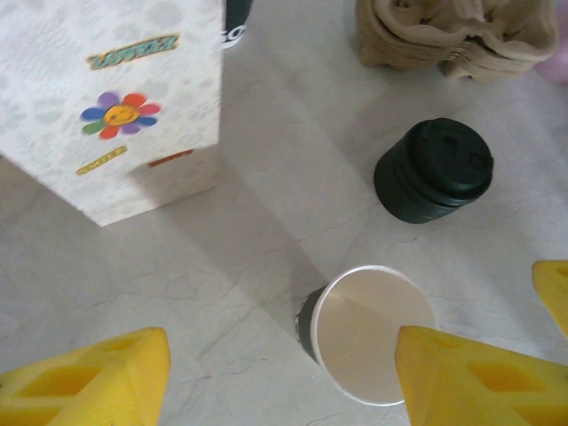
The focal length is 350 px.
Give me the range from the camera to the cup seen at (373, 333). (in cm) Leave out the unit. 30.5
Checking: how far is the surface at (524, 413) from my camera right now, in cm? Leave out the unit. 5.7
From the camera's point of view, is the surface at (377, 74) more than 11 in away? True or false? true
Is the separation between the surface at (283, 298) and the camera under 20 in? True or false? true
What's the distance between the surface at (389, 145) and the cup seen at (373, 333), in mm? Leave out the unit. 207
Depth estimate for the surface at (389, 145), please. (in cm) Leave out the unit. 39.4
